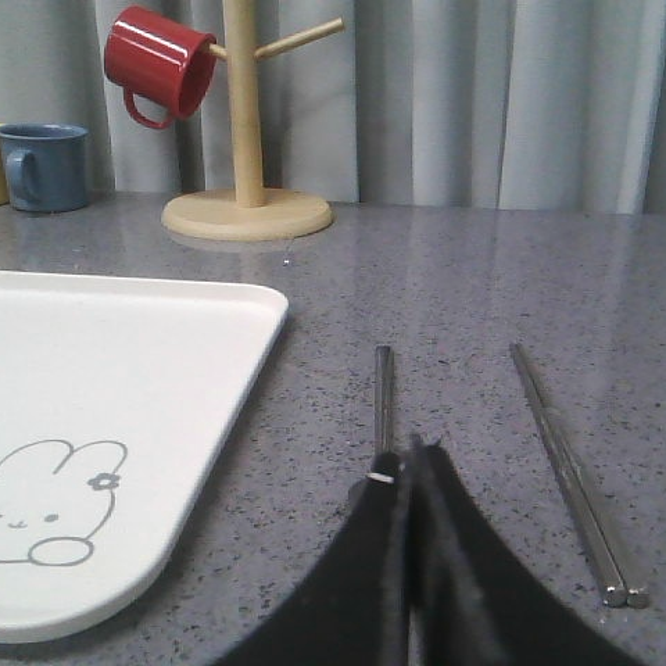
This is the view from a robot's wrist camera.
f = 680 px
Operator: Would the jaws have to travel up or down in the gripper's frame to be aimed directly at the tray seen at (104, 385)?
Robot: Down.
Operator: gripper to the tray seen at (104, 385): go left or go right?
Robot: Left.
